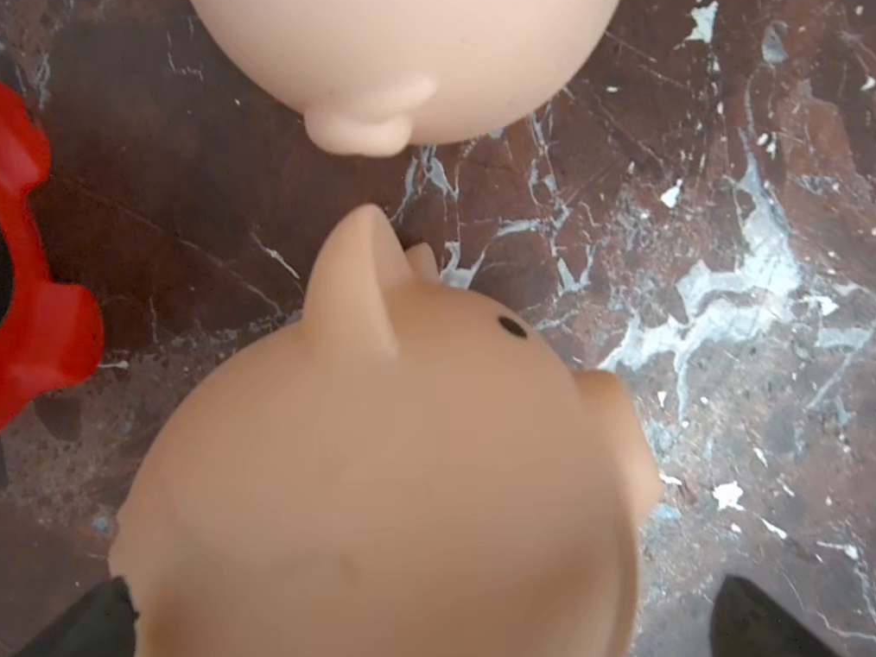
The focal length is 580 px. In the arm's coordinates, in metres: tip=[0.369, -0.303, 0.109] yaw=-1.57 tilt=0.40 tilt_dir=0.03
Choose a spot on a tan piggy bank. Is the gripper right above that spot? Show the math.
Tan piggy bank: at (381, 528)
Where the gripper would land: (419, 610)
Error right in the image ≈ -0.007 m
Error up in the image ≈ 0.012 m
Image right, in the arm's axes = (cos(yaw), sin(yaw)) = (cos(-1.57), sin(-1.57)) = (0.001, -1.000)
Image up, in the arm's axes = (-sin(yaw), cos(yaw)) = (1.000, 0.001)
Move = error right * image right + error up * image up = -0.007 * (0.001, -1.000) + 0.012 * (1.000, 0.001) = (0.012, 0.007) m
New position = tip + move = (0.369, -0.303) + (0.012, 0.007) = (0.381, -0.296) m
Distance to move = sqrt(0.012^2 + 0.007^2) = 0.014 m
Lined up (within 0.02 m)? 0.014 < 0.02, so yes
